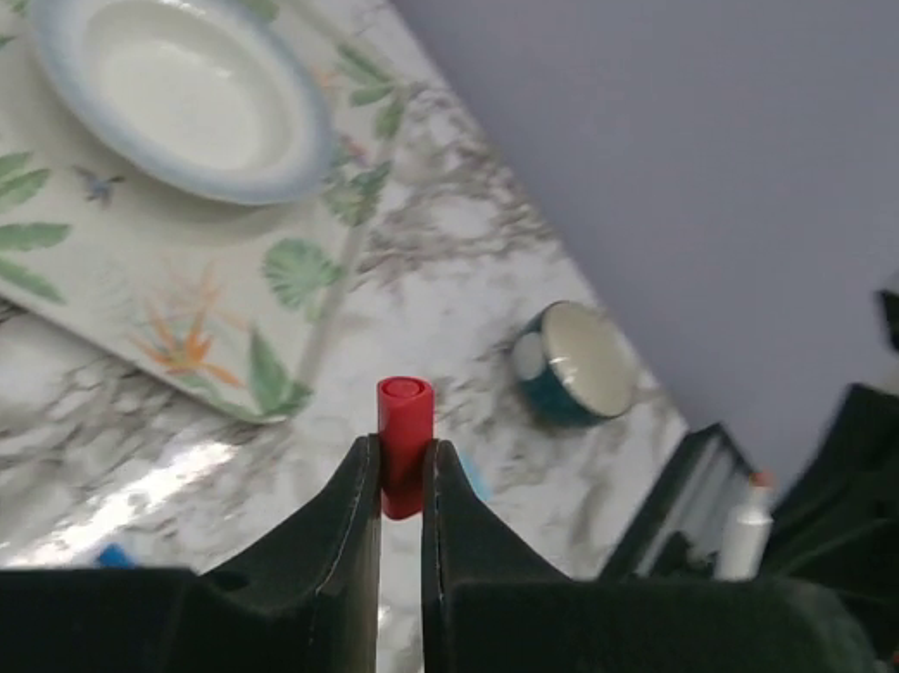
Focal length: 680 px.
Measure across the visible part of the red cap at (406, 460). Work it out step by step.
Real span ≈ 3.2 cm
Endpoints: (406, 377), (406, 516)
Span in the image = 516 - 377 = 139 px
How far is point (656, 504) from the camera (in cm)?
64.9
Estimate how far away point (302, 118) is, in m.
0.51
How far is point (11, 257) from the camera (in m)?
0.36
